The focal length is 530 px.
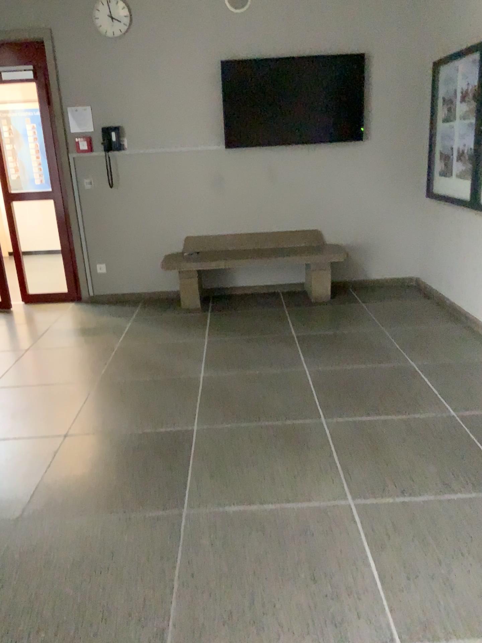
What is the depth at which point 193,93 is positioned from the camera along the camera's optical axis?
4.85m

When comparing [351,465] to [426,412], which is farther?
[426,412]

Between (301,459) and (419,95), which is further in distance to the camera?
(419,95)

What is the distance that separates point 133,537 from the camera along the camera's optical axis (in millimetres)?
2051

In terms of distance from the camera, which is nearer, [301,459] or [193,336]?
[301,459]

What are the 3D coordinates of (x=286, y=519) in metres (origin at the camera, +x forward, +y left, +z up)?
(2.11, -0.18, -0.81)

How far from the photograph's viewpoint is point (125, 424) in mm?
2912

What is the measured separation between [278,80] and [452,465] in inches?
144

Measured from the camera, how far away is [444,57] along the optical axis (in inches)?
165

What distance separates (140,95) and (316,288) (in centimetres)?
240

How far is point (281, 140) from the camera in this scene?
16.0ft

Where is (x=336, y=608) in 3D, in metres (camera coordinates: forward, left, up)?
(1.70, -0.31, -0.93)

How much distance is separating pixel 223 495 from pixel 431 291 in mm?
3227

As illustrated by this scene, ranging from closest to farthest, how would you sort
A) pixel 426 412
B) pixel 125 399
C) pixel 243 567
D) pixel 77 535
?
pixel 243 567, pixel 77 535, pixel 426 412, pixel 125 399

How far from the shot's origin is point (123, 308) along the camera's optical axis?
4.99 m

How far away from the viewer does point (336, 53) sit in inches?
188

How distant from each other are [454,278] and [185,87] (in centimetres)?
290

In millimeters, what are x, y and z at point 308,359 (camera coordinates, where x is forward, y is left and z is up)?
(3656, -472, -307)

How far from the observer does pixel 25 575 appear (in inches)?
74.6

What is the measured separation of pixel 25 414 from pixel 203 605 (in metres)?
1.78

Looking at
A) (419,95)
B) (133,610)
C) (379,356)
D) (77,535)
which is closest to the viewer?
(133,610)

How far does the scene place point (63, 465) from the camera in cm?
255

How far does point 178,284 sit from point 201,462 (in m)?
2.67
